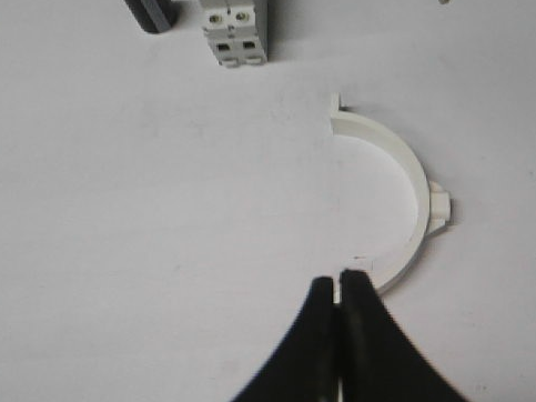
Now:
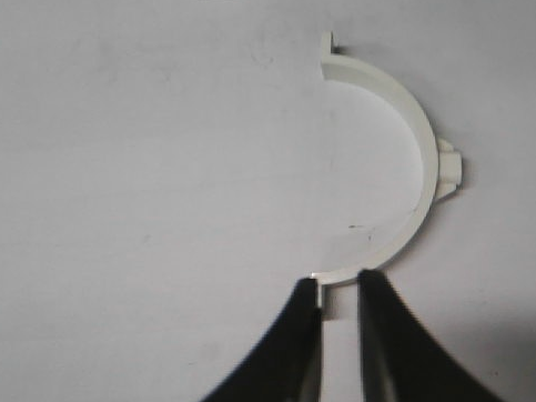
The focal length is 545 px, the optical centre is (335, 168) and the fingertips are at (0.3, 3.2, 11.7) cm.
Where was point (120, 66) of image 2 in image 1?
[160, 124]
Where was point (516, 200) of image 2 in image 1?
[499, 235]
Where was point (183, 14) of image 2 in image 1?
[215, 82]
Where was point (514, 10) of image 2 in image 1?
[494, 76]
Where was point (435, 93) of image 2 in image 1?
[428, 144]
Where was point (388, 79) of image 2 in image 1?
[388, 132]
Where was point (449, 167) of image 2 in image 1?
[439, 205]
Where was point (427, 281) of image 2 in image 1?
[421, 306]
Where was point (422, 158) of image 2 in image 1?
[416, 199]
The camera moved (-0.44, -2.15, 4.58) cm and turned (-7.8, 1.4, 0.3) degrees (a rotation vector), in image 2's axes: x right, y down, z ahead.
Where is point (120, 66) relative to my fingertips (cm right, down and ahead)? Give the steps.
In image 1: (160, 124)
Lens distortion: small
With the camera's turn undone = (160, 124) rotated by (7.8, -1.4, -0.3) degrees = (141, 48)
Shift in x = 141 - 120 = 21 px
Pixels from centre = 141 - 335 = -194 px
Depth = (focal length × move right - pixels from centre × move ahead) / shift = (545 × (-0.44) - (-194) × 4.58) / 21 = (-239.8 - (-888.52)) / 21 = 648.72 / 21 = 30.9 cm
Right of the camera = (x - centre x) × depth / focal length = (120 - 335) × 30.9 / 545 = -12.2 cm
Down from the camera = (y - centre y) × depth / focal length = (66 - 168) × 30.9 / 545 = -5.8 cm
Offset = (right, down, depth) - fingertips = (-12.2, -5.8, 30.9) - (0.3, 3.2, 11.7) = (-12.5, -9.0, 19.2) cm
Between the fingers? no
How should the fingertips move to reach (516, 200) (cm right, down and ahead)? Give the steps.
In image 1: (499, 235)
Lens distortion: small
With the camera's turn undone = (499, 235) rotated by (7.8, -1.4, -0.3) degrees = (484, 159)
Shift in y = 159 - 200 = -41 px
Pixels from centre = 159 - 168 = -9 px
Depth = (focal length × move down - pixels from centre × move ahead) / shift = (545 × (-2.15) - (-9) × 4.58) / (-41) = (-1171.75 - (-41.22)) / (-41) = -1130.53 / (-41) = 27.6 cm
Right of the camera = (x - centre x) × depth / focal length = (516 - 335) × 27.6 / 545 = 9.2 cm
Down from the camera = (y - centre y) × depth / focal length = (200 - 168) × 27.6 / 545 = 1.6 cm
Offset = (right, down, depth) - fingertips = (9.2, 1.6, 27.6) - (0.3, 3.2, 11.7) = (8.9, -1.6, 15.9) cm
Between the fingers? no
